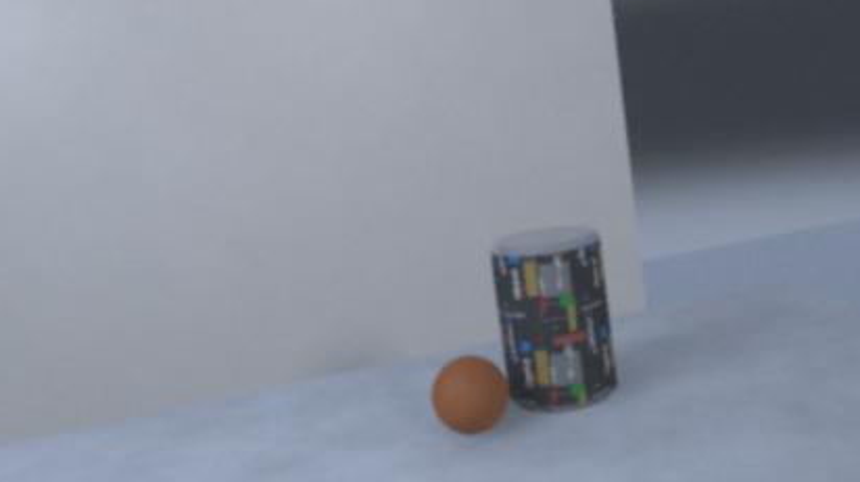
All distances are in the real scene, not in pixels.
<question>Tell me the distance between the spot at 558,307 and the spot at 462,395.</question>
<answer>8.3 centimetres.</answer>
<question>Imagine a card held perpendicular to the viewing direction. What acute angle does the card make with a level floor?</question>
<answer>81°.</answer>
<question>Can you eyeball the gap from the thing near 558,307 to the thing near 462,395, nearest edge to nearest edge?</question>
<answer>1.5 centimetres.</answer>
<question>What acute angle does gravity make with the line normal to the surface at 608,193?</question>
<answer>90°.</answer>
